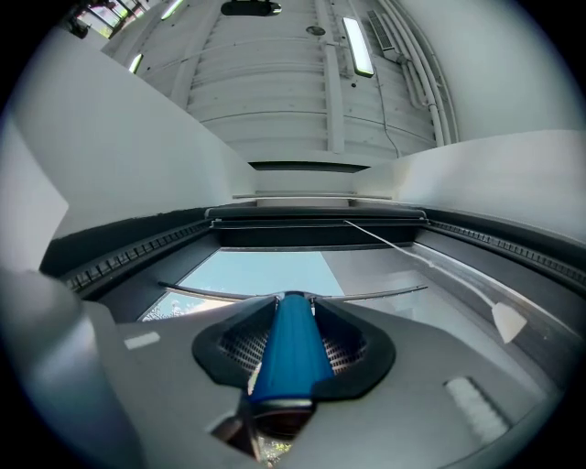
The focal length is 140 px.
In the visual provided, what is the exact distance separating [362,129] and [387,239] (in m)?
1.47

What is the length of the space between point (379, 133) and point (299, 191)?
1.22 metres

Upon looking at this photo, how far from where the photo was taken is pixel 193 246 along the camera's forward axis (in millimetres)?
251

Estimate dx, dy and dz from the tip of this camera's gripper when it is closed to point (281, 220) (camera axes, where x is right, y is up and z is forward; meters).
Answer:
(-0.028, 0.077, 0.232)

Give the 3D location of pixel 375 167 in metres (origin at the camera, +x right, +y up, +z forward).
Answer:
(0.484, 0.382, 0.730)

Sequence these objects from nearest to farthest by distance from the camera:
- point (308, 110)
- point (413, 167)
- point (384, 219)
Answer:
point (384, 219) → point (413, 167) → point (308, 110)

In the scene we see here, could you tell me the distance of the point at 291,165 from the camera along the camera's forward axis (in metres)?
1.13

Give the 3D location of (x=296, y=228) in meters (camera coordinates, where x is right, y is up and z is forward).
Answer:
(0.001, 0.004, 0.338)

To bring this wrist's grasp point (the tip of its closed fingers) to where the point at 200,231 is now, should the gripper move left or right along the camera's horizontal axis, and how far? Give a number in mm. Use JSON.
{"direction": "left", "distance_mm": 212}

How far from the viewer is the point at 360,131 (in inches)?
48.26

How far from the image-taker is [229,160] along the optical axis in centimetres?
50.3

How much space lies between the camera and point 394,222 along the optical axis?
346mm

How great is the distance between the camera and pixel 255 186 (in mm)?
966

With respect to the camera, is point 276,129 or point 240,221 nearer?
point 240,221

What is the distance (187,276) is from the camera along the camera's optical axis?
22.5 cm

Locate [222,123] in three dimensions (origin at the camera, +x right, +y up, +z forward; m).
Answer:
(-0.763, 1.119, 1.135)

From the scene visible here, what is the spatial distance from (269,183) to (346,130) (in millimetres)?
1027

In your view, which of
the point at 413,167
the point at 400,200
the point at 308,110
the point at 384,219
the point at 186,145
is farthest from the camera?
the point at 308,110

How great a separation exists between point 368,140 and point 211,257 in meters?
1.72

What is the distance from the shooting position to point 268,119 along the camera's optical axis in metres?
1.16

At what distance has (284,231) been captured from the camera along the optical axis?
1.124 ft

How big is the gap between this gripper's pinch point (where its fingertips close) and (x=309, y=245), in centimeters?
27.3

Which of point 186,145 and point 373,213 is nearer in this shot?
point 186,145

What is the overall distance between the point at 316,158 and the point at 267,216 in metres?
0.98

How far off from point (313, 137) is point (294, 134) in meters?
0.20

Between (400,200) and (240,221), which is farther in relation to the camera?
(400,200)
